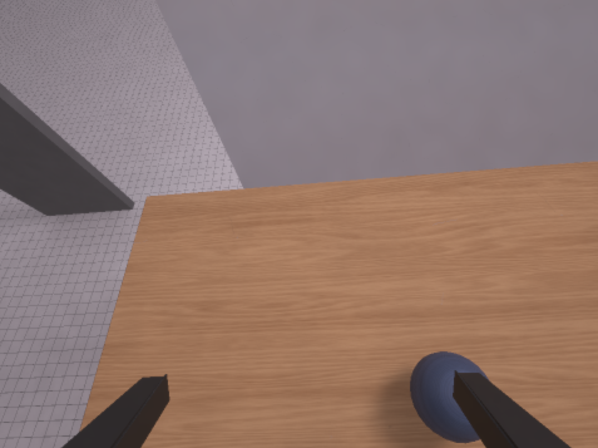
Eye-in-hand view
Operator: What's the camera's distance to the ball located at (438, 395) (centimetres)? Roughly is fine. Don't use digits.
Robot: Thirteen centimetres
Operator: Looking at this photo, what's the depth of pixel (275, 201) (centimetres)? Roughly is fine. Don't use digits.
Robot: Twenty-four centimetres
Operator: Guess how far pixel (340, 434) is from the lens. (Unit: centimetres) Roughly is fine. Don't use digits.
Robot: Sixteen centimetres
